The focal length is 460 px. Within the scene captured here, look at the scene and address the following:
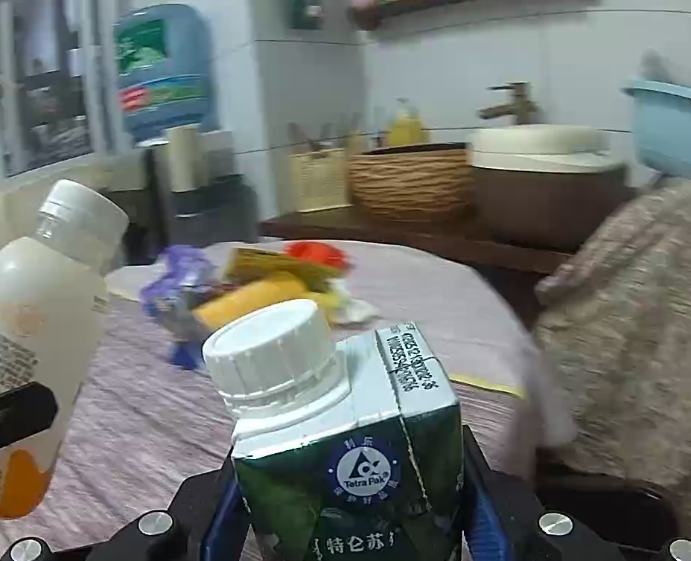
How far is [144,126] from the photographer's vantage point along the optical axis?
1162 mm

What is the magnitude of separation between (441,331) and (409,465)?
1.225 feet

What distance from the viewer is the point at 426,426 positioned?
0.274ft

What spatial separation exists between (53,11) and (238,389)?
67.98 inches

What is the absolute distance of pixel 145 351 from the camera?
1.620ft

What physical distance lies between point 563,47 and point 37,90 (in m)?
1.552

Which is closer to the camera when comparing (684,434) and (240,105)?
(684,434)

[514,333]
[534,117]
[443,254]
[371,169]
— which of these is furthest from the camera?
[534,117]

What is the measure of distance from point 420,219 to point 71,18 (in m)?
1.389

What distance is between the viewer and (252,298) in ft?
1.408

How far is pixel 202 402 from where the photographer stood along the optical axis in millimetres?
382

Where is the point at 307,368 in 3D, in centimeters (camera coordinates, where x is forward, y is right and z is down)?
(9.1, -0.8, 1.8)

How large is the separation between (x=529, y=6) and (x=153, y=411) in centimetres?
116.8

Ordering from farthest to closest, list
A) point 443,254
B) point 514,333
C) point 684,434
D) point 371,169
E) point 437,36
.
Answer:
point 437,36
point 371,169
point 443,254
point 684,434
point 514,333

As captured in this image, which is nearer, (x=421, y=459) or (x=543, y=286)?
(x=421, y=459)

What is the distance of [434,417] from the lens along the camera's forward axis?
8.4 centimetres

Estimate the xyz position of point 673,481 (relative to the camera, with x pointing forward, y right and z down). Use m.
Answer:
(0.535, 0.520, 0.304)

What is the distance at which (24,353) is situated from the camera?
0.433ft

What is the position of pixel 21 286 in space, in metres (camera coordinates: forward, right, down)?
(0.134, -0.115, -0.001)

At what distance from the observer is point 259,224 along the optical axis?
1.282m

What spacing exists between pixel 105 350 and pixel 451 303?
1.382ft

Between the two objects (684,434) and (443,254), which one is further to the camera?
(443,254)

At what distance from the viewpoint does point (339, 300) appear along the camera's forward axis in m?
0.473
